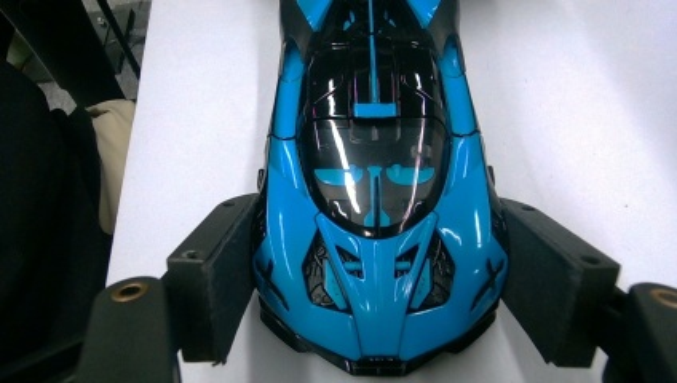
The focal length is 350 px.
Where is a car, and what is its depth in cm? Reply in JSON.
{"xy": [379, 235], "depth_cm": 7.3}
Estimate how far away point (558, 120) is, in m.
0.130
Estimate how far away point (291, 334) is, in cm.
7.7
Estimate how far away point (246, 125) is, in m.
0.136
